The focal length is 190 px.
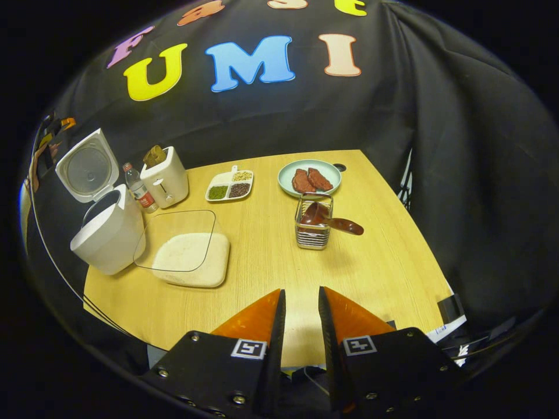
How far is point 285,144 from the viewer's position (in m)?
0.78

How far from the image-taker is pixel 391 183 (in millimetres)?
814

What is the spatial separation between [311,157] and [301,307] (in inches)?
22.70

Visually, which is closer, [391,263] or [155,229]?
[391,263]

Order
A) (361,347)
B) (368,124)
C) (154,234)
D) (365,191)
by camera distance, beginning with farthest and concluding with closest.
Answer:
(368,124)
(365,191)
(154,234)
(361,347)

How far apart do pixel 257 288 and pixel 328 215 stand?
8.65 inches

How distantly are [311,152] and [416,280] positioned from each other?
61.8 cm

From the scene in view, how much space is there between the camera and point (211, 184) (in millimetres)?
603

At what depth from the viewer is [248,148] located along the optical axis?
77.3cm

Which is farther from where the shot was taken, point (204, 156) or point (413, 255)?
point (204, 156)

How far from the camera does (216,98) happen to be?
0.60m

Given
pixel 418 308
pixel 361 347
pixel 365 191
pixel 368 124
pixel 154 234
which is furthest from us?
pixel 368 124

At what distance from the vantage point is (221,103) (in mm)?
624

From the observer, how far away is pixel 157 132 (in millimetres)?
634

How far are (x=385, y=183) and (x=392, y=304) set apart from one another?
428 mm

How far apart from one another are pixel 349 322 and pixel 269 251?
33.0 centimetres

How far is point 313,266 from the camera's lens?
1.186ft

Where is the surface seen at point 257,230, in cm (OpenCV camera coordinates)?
(-5.6, 5.8, 45.8)

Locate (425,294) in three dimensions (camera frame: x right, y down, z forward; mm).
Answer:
(290, 196, 249)

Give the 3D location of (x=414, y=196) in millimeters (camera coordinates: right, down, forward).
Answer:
(606, -72, 678)

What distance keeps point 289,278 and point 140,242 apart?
37.8cm

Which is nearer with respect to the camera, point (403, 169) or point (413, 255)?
point (413, 255)

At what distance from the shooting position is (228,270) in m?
0.38
